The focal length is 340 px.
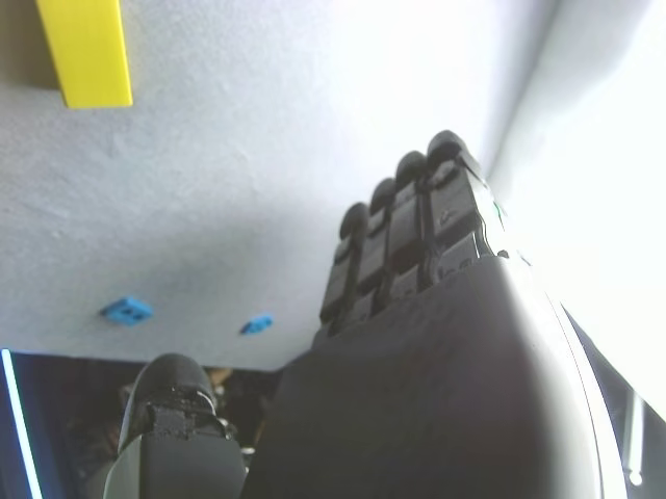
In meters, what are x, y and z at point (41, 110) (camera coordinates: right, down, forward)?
(-0.161, -0.080, 0.171)

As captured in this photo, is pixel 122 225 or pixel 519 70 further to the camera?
pixel 519 70

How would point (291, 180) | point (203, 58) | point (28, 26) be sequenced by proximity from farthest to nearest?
1. point (291, 180)
2. point (203, 58)
3. point (28, 26)

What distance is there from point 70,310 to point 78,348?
0.269ft

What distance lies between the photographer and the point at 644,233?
0.42m

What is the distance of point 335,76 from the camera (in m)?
0.26

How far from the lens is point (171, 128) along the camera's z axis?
0.22 m

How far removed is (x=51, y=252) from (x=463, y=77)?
15.12 inches

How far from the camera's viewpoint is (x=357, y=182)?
0.39 m

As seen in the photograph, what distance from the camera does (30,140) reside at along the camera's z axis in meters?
0.18

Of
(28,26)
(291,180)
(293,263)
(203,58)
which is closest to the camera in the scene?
(28,26)

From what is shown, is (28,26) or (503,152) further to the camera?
(503,152)

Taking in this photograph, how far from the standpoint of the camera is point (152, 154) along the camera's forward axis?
8.89 inches

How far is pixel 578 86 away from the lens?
0.37 meters

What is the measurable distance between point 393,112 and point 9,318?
0.37 metres

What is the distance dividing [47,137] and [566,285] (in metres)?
0.69

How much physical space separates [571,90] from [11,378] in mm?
843

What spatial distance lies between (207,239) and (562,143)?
1.438 feet

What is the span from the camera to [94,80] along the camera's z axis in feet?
0.52

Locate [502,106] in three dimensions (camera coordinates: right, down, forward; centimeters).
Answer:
(18.0, -19.7, 42.2)

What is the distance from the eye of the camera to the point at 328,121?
0.29 meters

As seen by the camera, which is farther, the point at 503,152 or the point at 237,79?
the point at 503,152

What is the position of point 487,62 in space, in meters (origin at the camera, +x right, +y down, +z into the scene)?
(0.131, -0.203, 0.341)
